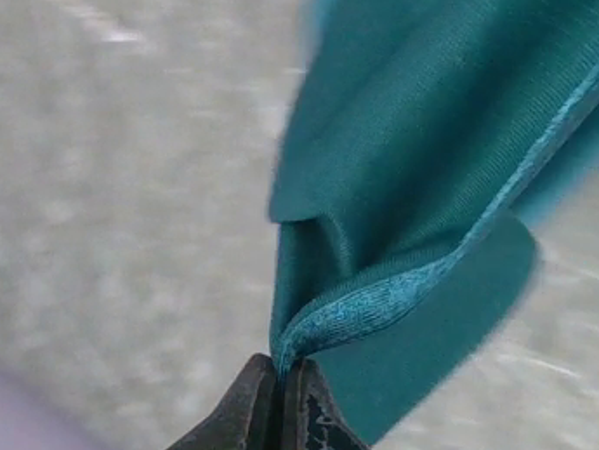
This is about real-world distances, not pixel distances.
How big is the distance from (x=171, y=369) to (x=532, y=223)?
24.0 cm

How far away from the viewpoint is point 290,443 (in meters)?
0.098

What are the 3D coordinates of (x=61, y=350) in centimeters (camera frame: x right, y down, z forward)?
(-15.8, 8.4, 49.8)

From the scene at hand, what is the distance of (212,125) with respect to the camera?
0.368 meters

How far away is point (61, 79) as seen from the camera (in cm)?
41.1

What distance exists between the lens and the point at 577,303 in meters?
0.298

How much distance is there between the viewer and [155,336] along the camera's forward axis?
442 mm

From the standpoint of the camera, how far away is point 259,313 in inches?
15.43

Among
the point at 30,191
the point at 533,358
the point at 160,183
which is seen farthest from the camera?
the point at 30,191

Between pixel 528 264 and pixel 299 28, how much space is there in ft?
0.453

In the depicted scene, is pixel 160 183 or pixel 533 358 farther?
pixel 160 183

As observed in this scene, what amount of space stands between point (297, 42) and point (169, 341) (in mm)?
197

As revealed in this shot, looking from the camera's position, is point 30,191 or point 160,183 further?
point 30,191

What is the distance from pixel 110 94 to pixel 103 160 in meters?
0.039

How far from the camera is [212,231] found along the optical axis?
0.391 metres

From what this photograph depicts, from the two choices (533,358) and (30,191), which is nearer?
(533,358)

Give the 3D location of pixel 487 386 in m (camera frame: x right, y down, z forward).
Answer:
(0.085, 0.073, 0.333)

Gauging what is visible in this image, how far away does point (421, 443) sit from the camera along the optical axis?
0.365 meters

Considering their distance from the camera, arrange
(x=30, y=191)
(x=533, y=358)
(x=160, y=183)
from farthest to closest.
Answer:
(x=30, y=191) → (x=160, y=183) → (x=533, y=358)

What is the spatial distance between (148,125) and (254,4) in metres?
0.092

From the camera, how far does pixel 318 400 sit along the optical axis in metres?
0.113

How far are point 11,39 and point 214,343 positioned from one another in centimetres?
20.0

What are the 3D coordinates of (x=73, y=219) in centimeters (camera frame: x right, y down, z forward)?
(-13.2, -0.3, 44.5)
